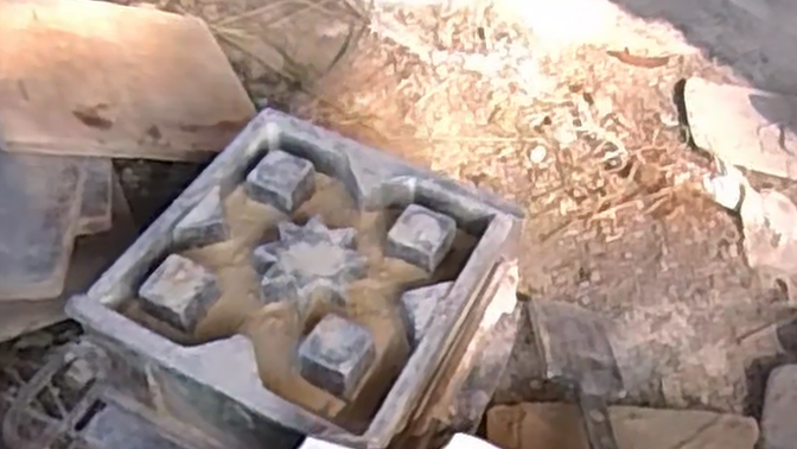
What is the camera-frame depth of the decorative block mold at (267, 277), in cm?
65.0
